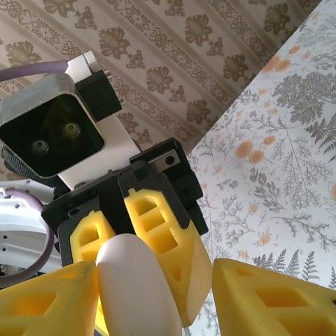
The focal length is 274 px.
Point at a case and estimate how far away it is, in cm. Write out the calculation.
Position in the image: (134, 287)
Opposite edges: (100, 298), (166, 281)
Apparent size = √((166 - 100)² + (298 - 281)²) = 68 px
Real size ≈ 2.1 cm
Depth = focal length · real size / apparent size = 274 · 2.1 / 68 = 8.5 cm
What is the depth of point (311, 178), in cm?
40.6
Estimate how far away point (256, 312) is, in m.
0.059
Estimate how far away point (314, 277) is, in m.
0.339
